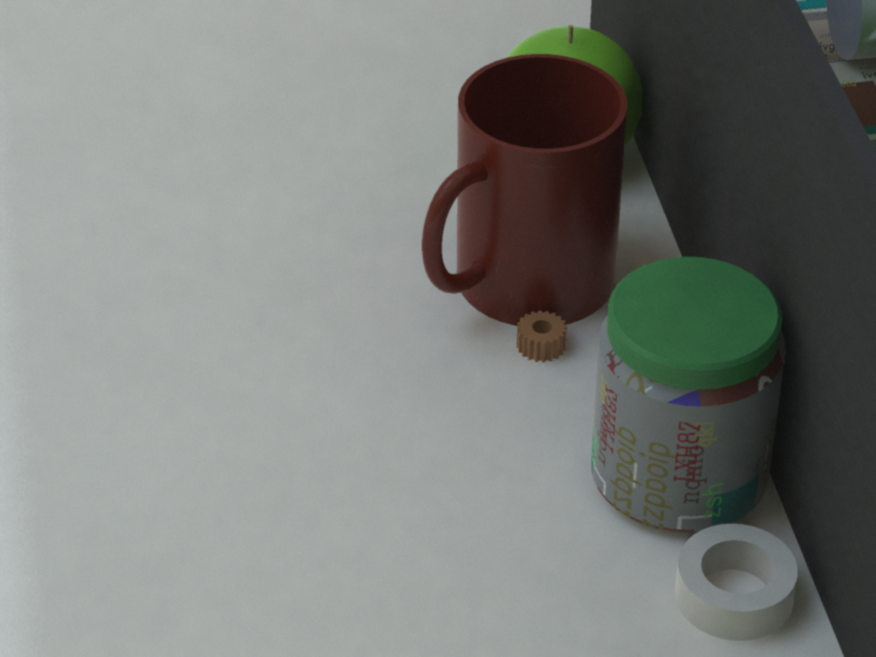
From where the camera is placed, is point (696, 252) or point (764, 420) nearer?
point (764, 420)

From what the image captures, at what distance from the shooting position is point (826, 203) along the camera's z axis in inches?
37.87

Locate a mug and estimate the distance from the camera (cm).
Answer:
[530, 196], 112.0 cm

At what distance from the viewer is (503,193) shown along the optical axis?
3.688 ft

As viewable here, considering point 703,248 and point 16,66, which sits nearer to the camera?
point 703,248

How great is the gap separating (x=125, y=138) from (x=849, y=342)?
495 mm

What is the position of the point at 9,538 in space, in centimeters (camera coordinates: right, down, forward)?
(-19.5, 9.6, 106.4)

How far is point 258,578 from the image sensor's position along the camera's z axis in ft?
3.43

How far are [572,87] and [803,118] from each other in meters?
0.21

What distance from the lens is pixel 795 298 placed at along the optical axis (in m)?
1.02

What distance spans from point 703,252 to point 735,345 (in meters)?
0.17

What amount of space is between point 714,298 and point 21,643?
339 millimetres

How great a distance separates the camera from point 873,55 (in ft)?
3.93

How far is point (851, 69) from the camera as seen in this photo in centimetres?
120.7

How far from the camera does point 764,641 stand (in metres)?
1.02

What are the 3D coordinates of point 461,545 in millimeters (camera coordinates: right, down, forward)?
(11, 98, 1061)

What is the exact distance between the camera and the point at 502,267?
1154 millimetres

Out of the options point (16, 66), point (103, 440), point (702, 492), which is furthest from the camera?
point (16, 66)
